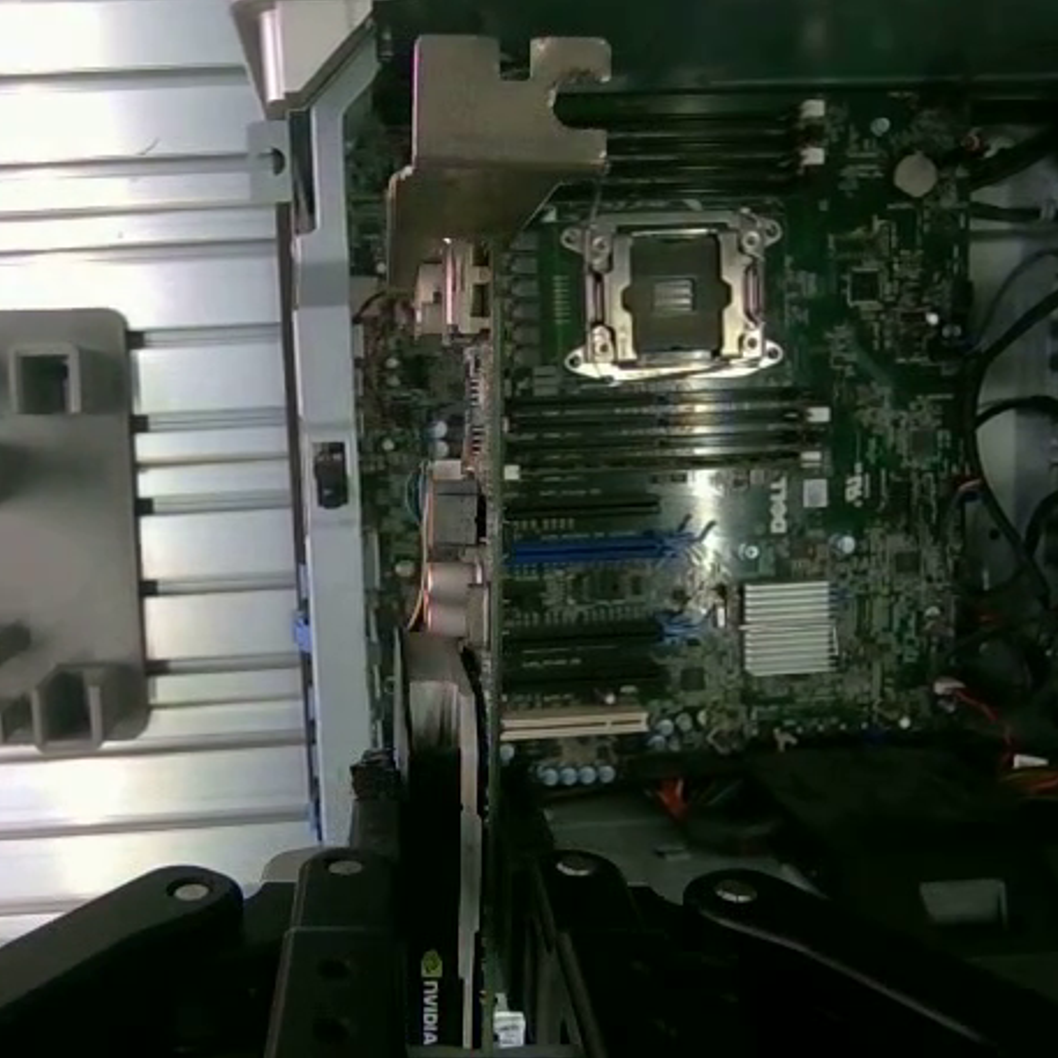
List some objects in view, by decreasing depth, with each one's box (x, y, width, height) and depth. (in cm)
- silver heat sink: [743, 581, 93, 97]; 43.5 cm
- green computer motherboard: [357, 95, 613, 692]; 42.5 cm
- metal bracket: [560, 211, 225, 171]; 41.9 cm
- square silver processor: [560, 211, 223, 171]; 41.8 cm
- metal bracket: [248, 120, 46, 84]; 28.0 cm

